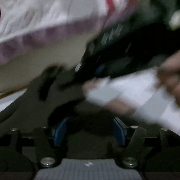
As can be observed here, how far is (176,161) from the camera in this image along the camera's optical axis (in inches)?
2.08

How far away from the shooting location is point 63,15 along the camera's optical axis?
0.306 metres

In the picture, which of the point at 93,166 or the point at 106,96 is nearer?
the point at 93,166

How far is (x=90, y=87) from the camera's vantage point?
0.366 m

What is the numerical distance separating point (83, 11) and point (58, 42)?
0.345 feet

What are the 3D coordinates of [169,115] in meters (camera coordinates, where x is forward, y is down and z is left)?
(0.354, 0.072, -0.228)

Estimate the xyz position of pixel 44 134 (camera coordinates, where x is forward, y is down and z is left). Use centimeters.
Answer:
(8.8, 3.0, 3.0)

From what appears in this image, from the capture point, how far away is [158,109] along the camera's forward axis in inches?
14.25

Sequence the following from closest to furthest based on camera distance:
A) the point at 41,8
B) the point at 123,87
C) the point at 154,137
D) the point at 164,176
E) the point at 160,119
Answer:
the point at 164,176
the point at 154,137
the point at 41,8
the point at 160,119
the point at 123,87

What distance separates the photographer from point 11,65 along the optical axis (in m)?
0.319

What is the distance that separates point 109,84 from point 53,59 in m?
0.174

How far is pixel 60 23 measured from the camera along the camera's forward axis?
0.312 m

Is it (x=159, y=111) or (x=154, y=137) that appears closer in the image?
(x=154, y=137)

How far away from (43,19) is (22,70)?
143mm

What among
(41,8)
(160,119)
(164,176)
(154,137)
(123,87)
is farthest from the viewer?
(123,87)

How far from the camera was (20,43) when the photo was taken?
11.52 inches

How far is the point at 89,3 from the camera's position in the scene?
0.319 metres

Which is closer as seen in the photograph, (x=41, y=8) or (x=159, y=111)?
(x=41, y=8)

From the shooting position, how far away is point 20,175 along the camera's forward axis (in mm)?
47

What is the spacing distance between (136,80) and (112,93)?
14.7 centimetres

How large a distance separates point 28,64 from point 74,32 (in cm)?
14.8

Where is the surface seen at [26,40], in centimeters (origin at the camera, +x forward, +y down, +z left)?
(29.8, -11.7, 14.9)

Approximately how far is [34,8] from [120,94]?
12.04 inches
